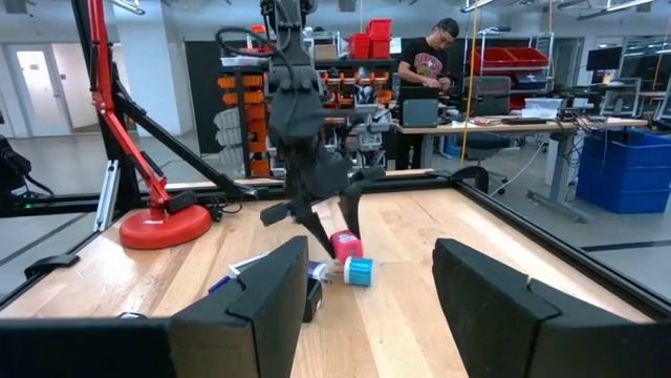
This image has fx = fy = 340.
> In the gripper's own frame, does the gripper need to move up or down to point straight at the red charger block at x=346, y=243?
down
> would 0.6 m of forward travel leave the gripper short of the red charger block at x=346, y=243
no
